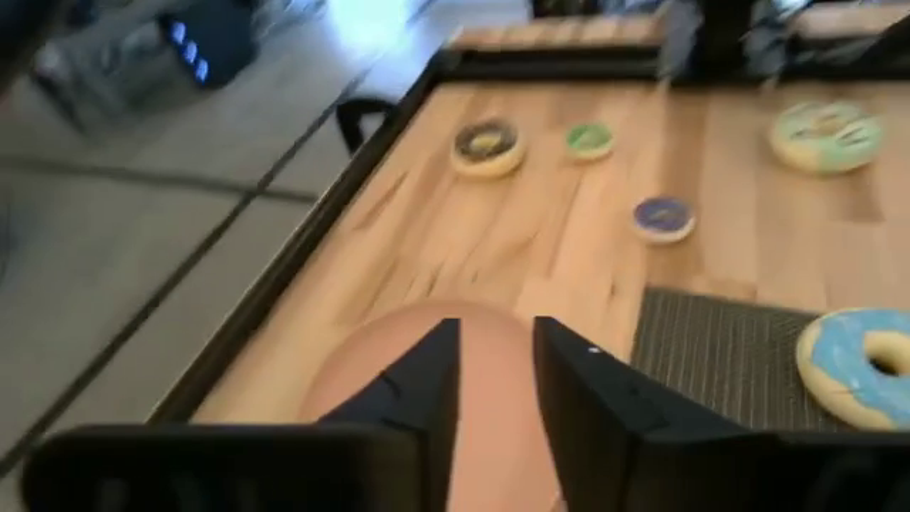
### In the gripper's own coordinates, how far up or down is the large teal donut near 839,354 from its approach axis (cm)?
In gripper coordinates, the vertical correction needed to align with the large teal donut near 839,354 is 9.0 centimeters down.

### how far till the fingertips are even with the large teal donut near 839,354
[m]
Still 0.141 meters.

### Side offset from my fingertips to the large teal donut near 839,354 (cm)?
Roughly 21.7 centimeters to the right for the large teal donut near 839,354.

